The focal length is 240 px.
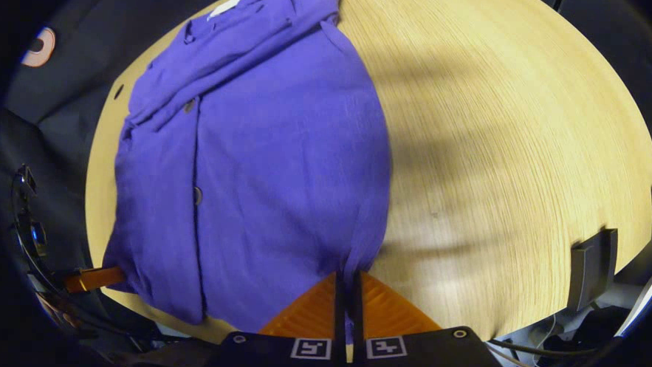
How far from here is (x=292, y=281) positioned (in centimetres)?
16.1

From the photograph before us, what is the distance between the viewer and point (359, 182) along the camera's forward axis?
165 millimetres

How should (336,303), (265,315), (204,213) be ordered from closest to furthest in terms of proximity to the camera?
(336,303), (265,315), (204,213)

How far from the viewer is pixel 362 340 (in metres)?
0.07

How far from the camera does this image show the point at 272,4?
266 mm

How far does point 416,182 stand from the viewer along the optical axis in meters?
0.16

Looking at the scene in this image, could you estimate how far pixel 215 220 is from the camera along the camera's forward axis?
0.628 ft

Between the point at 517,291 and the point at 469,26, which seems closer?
the point at 517,291

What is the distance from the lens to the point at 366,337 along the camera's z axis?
2.96 inches

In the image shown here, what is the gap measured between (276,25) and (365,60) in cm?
12.5

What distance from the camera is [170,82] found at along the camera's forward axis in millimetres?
252

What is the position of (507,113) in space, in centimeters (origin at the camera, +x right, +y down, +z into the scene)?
(14.9, -6.5, 14.5)

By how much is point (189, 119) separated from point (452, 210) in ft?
0.90

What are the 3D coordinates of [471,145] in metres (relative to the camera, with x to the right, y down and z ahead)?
(0.109, -0.032, 0.153)

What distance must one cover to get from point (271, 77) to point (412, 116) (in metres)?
0.14

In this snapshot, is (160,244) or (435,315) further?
(160,244)

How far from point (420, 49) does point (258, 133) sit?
6.92 inches

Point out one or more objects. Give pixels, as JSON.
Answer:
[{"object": "dark bracket", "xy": [591, 265]}]
